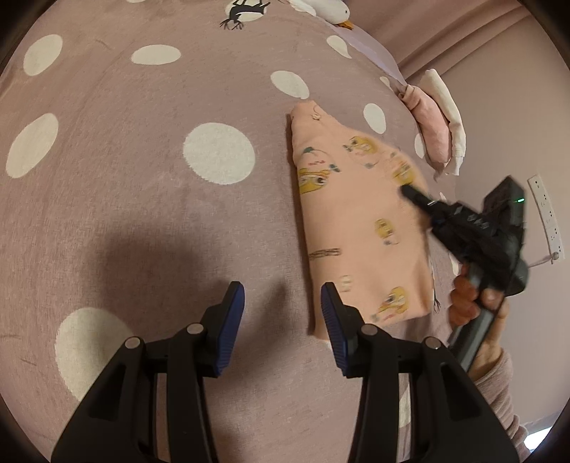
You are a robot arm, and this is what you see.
**Question:** How far off is the peach garment at (360,228) from the point at (109,180)? (in inches)
**Answer:** 7.7 inches

**Question:** Find the distance between the peach garment at (360,228) and the camera. (in inches)
**Answer:** 6.8 inches

**Question:** what's the real distance the point at (137,83) to the point at (200,251)
(in inches)
**Answer:** 7.5 inches

**Question:** What's the z-distance of the point at (200,251) from the camera? (in inches)
**Answer:** 5.3 inches

**Question:** What is the true 3D distance from the point at (268,219) to the point at (263,292)? (in inches)
**Answer:** 2.2 inches

**Question:** which is nearer, the point at (268,219) or the point at (263,292)
**Answer:** The point at (263,292)

**Question:** whats closer to the camera the point at (157,238) or the point at (137,83)
**Answer:** The point at (157,238)

**Question:** From where this photo was taken, how far away is the point at (109,180)? (in inches)
**Answer:** 4.5 inches

